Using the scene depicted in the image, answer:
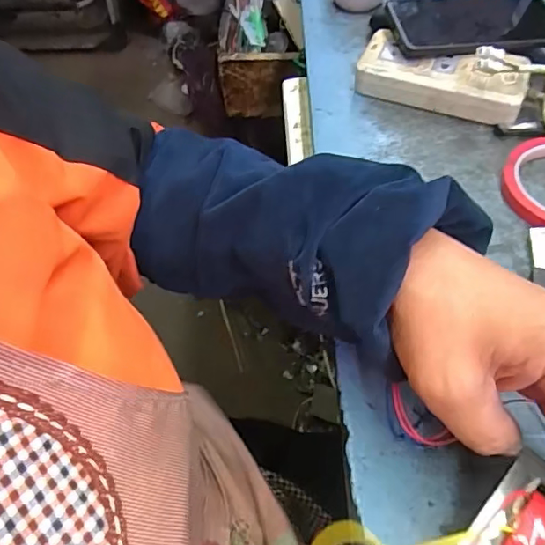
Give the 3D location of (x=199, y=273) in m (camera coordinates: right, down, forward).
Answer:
(-0.046, 0.000, 0.345)

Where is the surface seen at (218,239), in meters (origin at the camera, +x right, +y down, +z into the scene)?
(-0.030, -0.020, 0.309)

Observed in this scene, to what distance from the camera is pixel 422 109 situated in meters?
0.48

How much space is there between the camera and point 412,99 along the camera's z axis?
47.7 cm

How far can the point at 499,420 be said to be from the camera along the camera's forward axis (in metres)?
0.24

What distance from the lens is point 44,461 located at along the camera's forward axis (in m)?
0.19

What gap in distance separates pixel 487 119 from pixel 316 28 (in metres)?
0.23

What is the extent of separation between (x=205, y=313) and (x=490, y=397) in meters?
1.11

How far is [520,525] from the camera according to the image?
0.799 ft

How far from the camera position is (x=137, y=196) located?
32.3 cm

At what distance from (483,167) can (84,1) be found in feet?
6.51

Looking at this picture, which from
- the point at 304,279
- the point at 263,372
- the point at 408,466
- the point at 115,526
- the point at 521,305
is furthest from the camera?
the point at 263,372

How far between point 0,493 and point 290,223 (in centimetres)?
16.8

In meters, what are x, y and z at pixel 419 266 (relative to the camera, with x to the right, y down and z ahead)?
(0.070, -0.003, 0.252)

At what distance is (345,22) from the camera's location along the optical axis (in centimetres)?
57.3

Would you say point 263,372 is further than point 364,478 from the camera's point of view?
Yes

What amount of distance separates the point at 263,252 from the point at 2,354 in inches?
5.58

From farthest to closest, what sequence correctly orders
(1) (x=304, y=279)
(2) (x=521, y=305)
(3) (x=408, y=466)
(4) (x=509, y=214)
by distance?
(4) (x=509, y=214), (3) (x=408, y=466), (1) (x=304, y=279), (2) (x=521, y=305)

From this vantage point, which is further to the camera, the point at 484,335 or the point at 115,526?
the point at 484,335

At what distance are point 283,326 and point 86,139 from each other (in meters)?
0.97

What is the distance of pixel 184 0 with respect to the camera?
1889 millimetres

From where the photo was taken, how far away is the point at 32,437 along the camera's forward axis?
0.626 feet

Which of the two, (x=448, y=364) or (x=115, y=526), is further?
(x=448, y=364)
